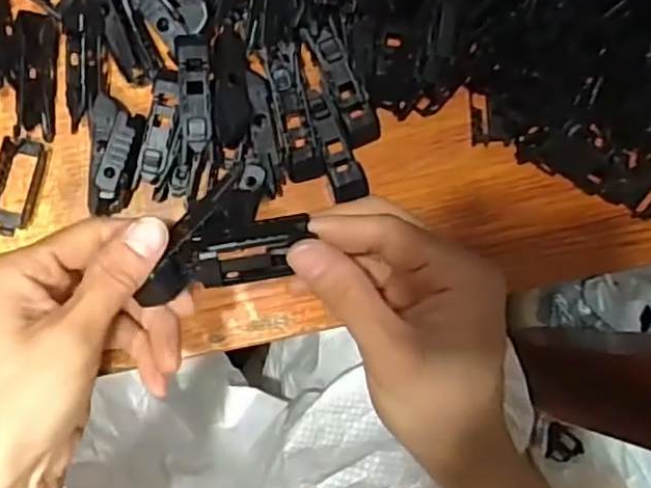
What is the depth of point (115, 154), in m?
0.344
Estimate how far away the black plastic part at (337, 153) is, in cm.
35.3
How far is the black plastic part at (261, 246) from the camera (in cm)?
26.3
